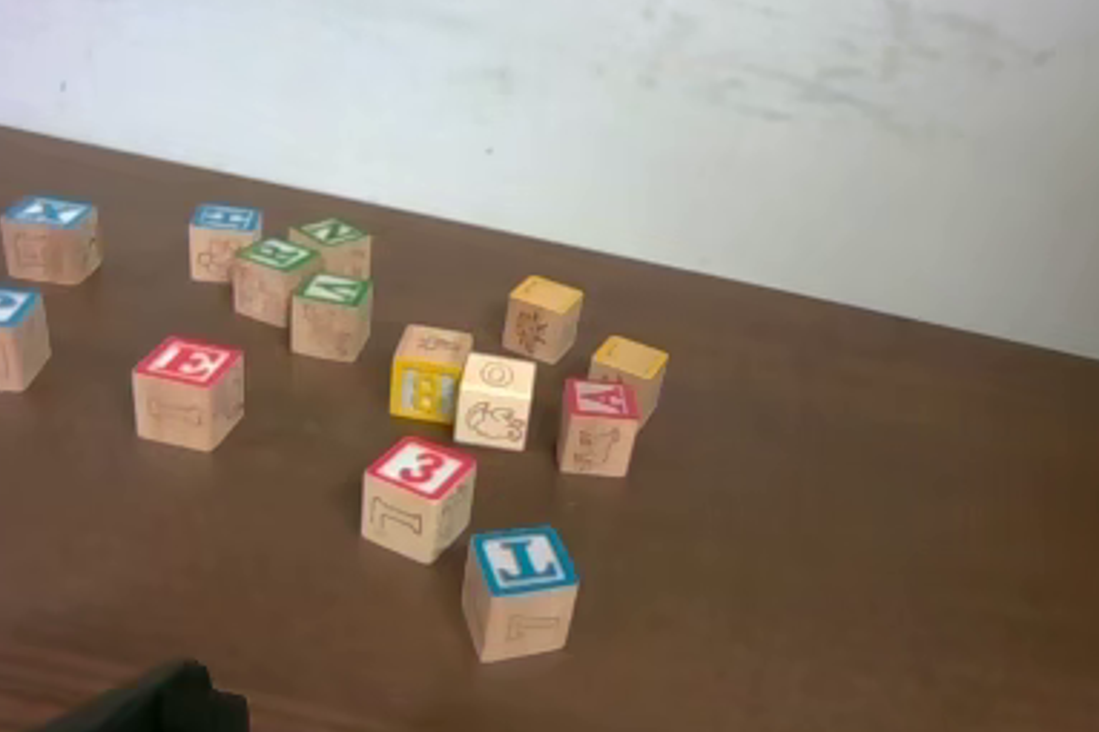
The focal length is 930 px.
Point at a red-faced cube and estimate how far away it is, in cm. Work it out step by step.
Pixel: (187, 377)
Endpoints: (187, 340), (187, 446)
Span in pixels = 446 - 340 = 106 px
Real span ~ 4.2 cm
Depth = focal length * real span / span in pixels = 930 * 4.2 / 106 = 36.8 cm
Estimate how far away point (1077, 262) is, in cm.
62.5
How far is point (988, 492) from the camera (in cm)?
47.5
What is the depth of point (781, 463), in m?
0.45
